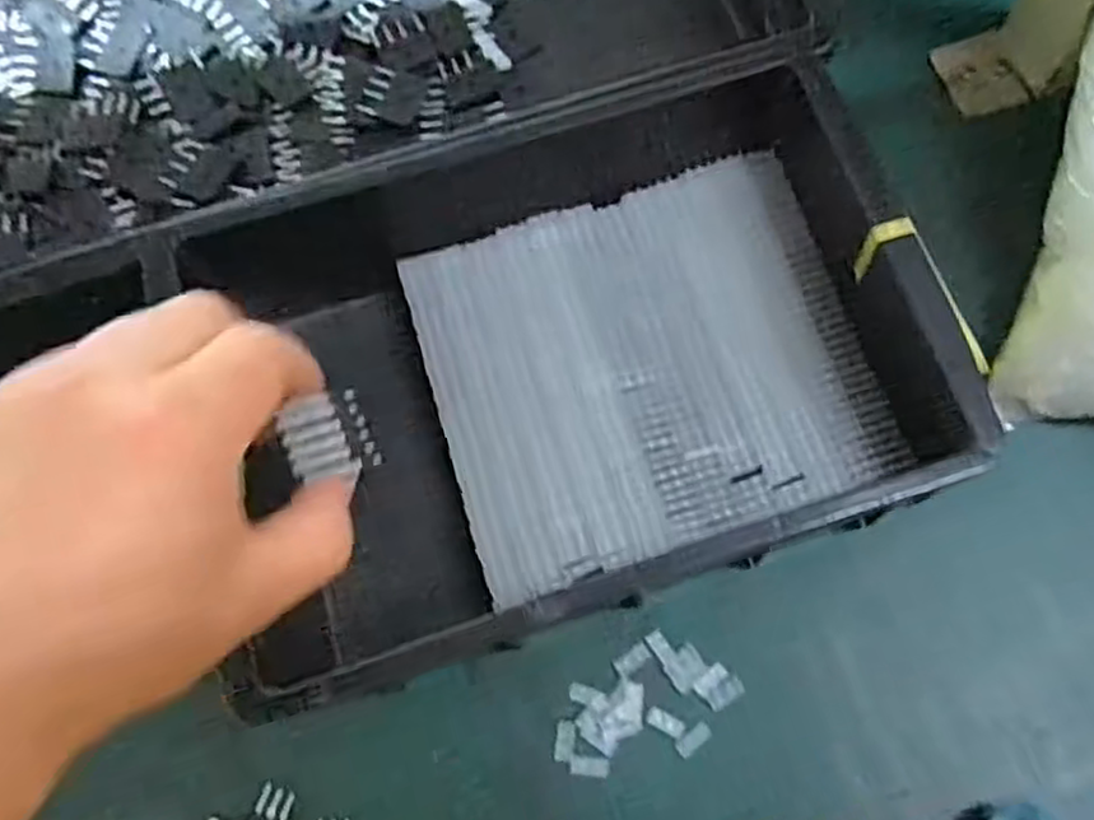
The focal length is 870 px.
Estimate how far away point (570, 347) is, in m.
0.350
